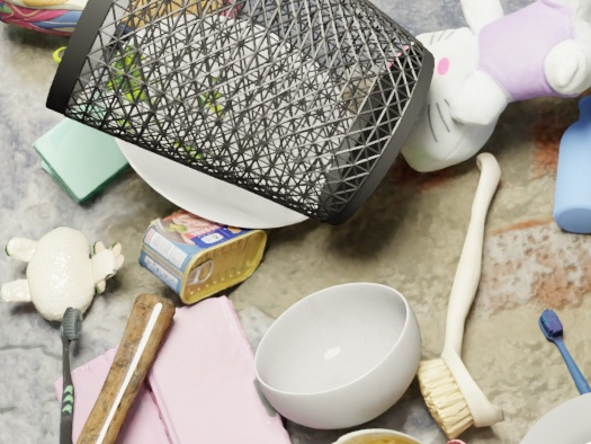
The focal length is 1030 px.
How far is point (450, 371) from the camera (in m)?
0.834
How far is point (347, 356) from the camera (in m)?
0.795
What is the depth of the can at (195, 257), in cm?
88.1
